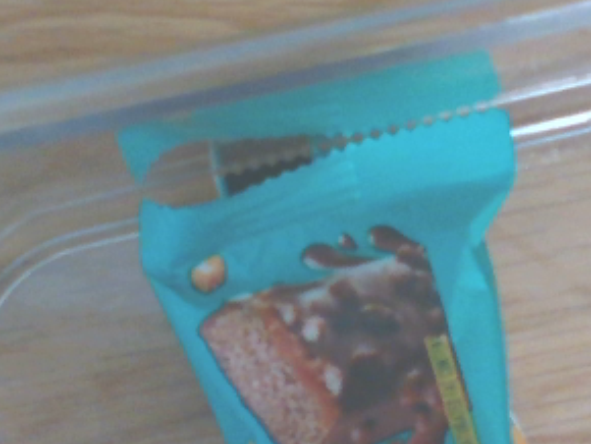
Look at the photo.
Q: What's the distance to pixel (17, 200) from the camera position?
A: 0.204 m
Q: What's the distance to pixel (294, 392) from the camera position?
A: 0.179 m
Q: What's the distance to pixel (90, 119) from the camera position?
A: 0.203 m
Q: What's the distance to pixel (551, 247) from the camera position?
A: 0.210 m
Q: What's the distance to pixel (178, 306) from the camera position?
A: 0.184 m
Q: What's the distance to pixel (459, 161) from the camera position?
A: 0.185 m
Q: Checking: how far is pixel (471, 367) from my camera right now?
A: 0.182 m
